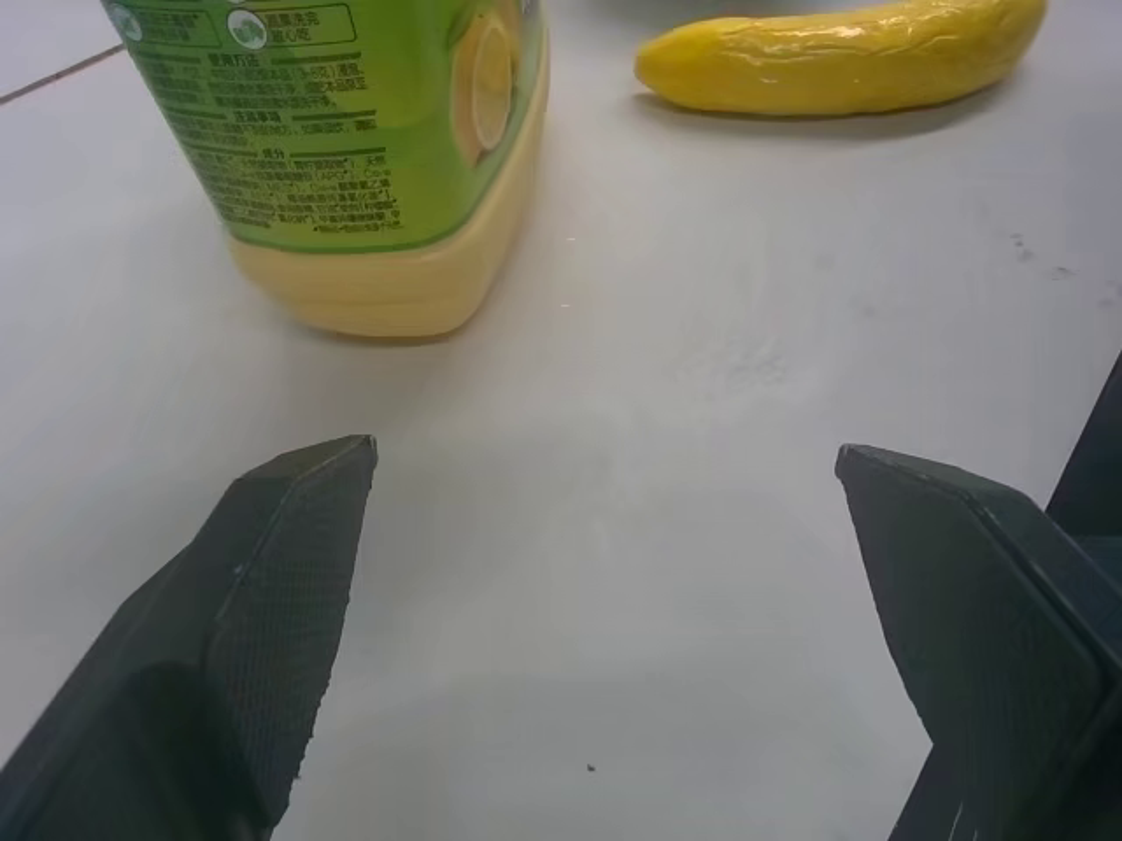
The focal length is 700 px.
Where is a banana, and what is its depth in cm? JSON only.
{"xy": [908, 53], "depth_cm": 21.4}
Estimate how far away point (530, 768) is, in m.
0.12
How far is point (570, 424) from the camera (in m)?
0.17
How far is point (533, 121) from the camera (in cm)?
19.4
